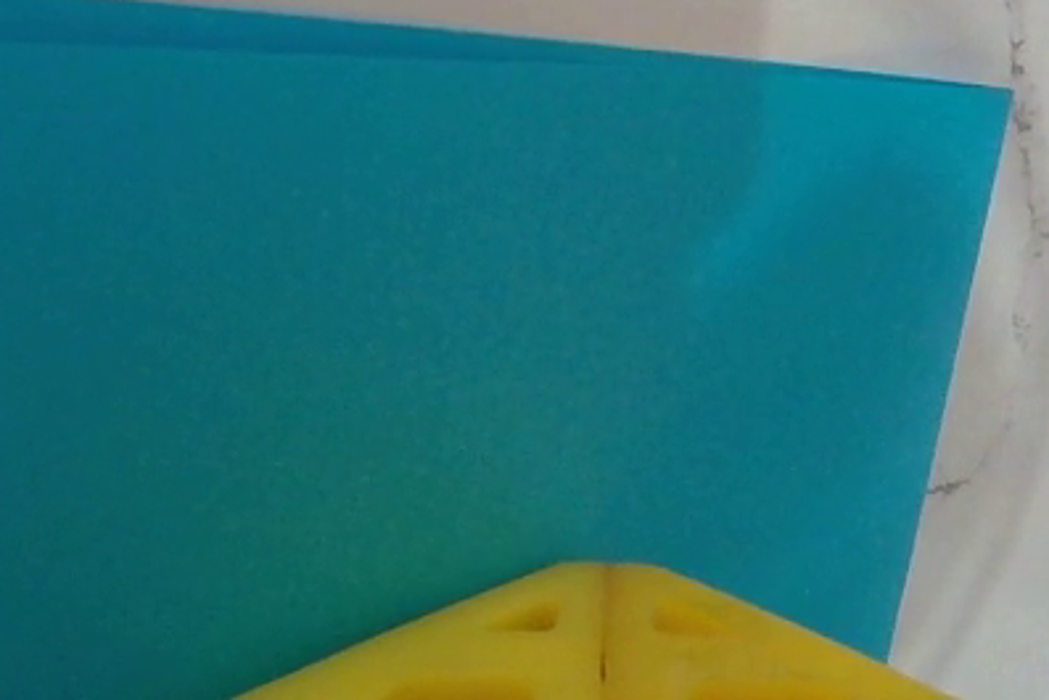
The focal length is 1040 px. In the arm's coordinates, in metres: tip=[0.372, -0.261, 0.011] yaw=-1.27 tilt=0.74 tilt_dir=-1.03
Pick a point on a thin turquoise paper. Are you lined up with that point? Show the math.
Thin turquoise paper: pixel (254, 355)
Where the gripper would land if it went straight down: (603, 621)
Error right in the picture ≈ -0.029 m
Error up in the picture ≈ 0.034 m
Picture right, in the arm's axes = (cos(yaw), sin(yaw)) = (cos(-1.27), sin(-1.27)) = (0.296, -0.955)
Picture up, in the arm's axes = (-sin(yaw), cos(yaw)) = (0.955, 0.296)
Move = error right × picture right + error up × picture up = -0.029 × (0.296, -0.955) + 0.034 × (0.955, 0.296) = (0.024, 0.038) m
New position = tip + move = (0.372, -0.261) + (0.024, 0.038) = (0.396, -0.223) m
Distance to move = √(0.024² + 0.038²) = 0.045 m
Lined up (within 0.02 m)? 0.045 ≥ 0.02, so no
